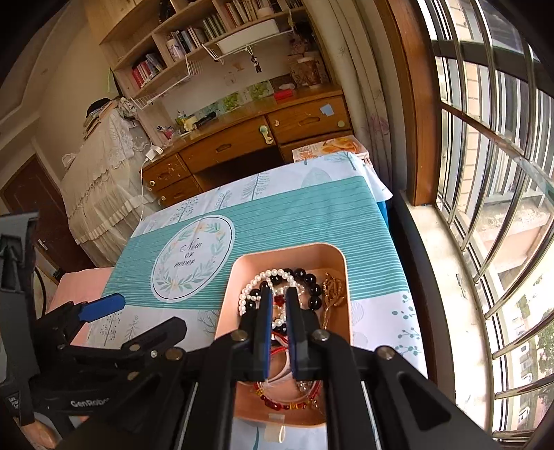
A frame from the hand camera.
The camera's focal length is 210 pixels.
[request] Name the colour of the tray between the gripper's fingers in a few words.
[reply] Pinkish orange
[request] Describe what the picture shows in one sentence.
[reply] A black two-fingered gripper is held over a tray of beaded necklaces and other jewellery on a table, with a wooden desk and shelves behind and a barred window on the right.
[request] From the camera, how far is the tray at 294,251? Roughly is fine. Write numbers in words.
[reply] Twenty-three centimetres.
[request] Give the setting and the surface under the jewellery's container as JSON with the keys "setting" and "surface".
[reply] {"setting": "a room in a home, beside a barred window", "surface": "a table with a teal and white patterned covering"}
